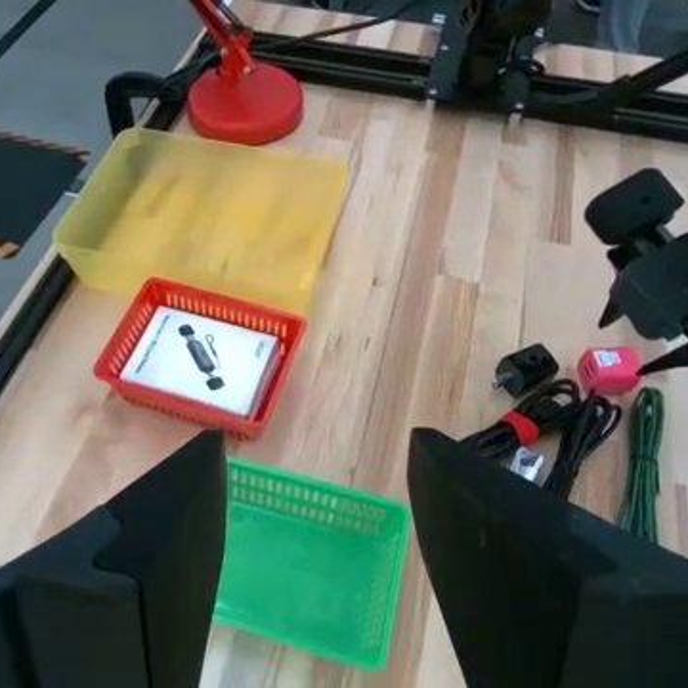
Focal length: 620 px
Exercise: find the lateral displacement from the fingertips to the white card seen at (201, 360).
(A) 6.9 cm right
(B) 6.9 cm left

B

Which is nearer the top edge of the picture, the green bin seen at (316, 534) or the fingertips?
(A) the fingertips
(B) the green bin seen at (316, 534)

A

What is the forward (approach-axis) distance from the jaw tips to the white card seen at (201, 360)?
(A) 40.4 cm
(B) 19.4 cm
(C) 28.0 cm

A

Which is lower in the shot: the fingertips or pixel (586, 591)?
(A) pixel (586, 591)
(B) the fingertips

A

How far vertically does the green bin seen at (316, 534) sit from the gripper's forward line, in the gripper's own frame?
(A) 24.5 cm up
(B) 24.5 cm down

B

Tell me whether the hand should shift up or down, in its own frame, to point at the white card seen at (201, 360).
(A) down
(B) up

A

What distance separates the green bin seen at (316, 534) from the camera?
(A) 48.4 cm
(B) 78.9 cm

A

